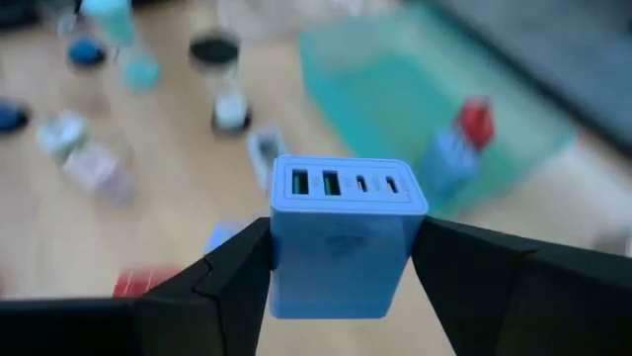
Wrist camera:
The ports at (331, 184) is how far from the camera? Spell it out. Four inches.
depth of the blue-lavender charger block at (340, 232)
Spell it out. Four inches.
